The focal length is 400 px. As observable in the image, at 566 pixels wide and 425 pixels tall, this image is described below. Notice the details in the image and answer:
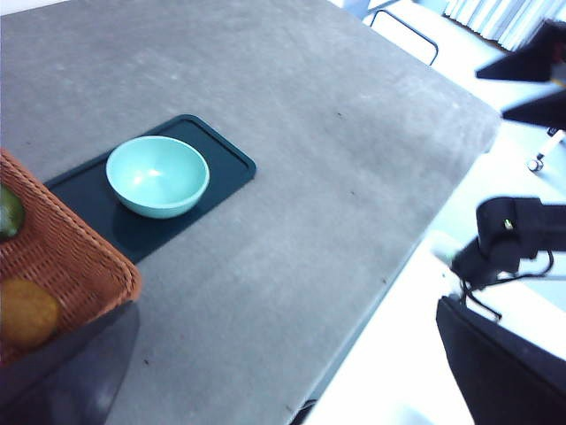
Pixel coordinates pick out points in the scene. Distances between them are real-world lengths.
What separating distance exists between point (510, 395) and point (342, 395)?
404mm

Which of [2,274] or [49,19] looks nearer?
[2,274]

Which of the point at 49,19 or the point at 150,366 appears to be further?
the point at 49,19

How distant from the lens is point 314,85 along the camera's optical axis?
81.3 cm

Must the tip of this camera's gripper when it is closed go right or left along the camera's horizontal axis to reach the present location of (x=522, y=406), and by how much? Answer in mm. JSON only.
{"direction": "right", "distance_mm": 47}

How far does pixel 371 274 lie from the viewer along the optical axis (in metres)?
0.567

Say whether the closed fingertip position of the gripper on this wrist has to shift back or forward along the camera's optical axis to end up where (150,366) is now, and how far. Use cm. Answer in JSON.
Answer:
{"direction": "forward", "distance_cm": 29.9}

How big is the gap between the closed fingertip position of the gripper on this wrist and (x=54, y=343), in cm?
6.3

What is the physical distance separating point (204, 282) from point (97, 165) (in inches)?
9.03

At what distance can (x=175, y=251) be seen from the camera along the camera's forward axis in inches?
20.15

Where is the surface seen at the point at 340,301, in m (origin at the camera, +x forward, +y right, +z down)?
(0.527, 0.066, 0.116)

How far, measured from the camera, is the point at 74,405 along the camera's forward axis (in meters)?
0.092

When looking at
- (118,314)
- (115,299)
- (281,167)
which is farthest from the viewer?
(281,167)

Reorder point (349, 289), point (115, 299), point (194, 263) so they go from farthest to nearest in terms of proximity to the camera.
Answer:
point (349, 289)
point (194, 263)
point (115, 299)

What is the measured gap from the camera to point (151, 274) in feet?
1.588

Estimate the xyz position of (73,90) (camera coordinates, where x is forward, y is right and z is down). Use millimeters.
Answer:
(633, -339, -192)

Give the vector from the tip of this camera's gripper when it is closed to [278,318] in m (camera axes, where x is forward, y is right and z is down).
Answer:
(0.367, -0.015, 0.099)

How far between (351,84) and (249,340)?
0.597 m

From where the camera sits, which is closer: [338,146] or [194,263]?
[194,263]

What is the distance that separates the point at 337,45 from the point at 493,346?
94.3cm

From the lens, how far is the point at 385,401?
463 mm

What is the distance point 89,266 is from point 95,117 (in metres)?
0.284

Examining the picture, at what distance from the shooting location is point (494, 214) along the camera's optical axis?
1.654ft

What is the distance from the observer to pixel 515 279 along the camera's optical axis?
22.21 inches

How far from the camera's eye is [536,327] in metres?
0.581

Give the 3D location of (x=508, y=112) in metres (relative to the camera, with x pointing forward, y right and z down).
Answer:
(0.358, 0.194, -0.090)

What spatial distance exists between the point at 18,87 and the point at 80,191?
0.228 m
